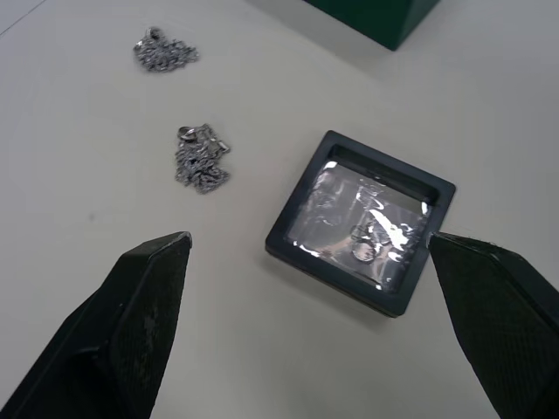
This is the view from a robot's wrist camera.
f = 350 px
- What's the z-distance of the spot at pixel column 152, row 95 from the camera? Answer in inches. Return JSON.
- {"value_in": 8.2}
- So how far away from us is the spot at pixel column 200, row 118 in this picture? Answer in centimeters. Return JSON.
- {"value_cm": 20.2}
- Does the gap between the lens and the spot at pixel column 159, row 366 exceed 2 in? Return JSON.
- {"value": true}
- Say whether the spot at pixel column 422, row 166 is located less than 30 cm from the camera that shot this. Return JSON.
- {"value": true}
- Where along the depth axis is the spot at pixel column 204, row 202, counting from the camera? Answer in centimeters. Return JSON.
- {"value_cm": 18.4}
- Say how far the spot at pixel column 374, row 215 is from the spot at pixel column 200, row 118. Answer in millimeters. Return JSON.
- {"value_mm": 112}
